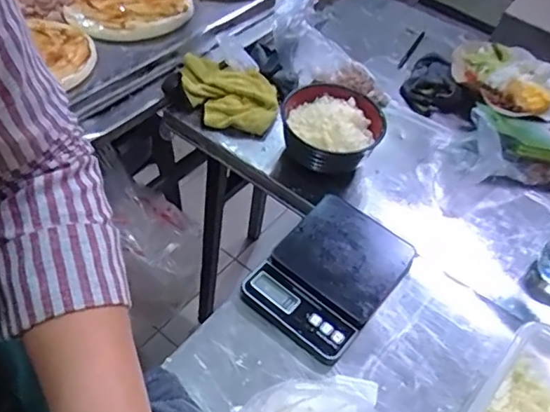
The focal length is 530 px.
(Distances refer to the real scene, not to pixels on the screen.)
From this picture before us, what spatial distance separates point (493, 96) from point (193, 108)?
505 mm

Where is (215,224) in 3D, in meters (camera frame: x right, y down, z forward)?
(-0.119, 0.037, 1.060)

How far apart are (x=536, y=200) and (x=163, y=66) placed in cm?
59.0

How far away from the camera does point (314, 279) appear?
583mm

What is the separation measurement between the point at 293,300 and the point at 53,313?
321 millimetres

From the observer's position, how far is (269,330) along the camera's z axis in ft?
1.871

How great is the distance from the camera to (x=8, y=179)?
324 mm

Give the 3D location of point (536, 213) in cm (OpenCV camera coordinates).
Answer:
(37.1, 1.1, 77.6)

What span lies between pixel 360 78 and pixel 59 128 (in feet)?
2.069

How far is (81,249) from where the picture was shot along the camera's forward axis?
0.317 meters

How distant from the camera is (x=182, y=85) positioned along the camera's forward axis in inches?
31.63

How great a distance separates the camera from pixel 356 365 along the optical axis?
557 millimetres

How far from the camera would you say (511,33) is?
168.5cm

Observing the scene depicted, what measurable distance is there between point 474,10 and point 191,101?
182.4 centimetres

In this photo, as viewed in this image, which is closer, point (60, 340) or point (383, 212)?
point (60, 340)

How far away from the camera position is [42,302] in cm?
29.9

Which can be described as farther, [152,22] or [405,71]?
[405,71]

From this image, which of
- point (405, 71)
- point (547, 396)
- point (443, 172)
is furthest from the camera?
point (405, 71)

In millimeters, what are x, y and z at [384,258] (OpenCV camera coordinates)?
(127, 61, 621)

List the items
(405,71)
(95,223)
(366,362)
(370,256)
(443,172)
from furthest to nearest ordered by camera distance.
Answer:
(405,71), (443,172), (370,256), (366,362), (95,223)

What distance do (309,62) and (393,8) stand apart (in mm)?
307

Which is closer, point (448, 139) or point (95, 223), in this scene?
point (95, 223)

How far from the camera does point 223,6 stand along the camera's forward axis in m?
0.904
